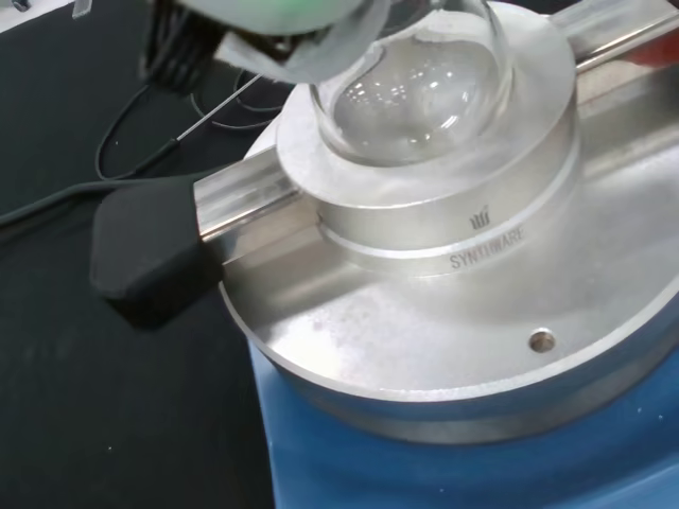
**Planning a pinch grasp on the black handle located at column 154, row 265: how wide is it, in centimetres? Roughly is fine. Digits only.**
3

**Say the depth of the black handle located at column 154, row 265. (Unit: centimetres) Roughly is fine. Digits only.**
17

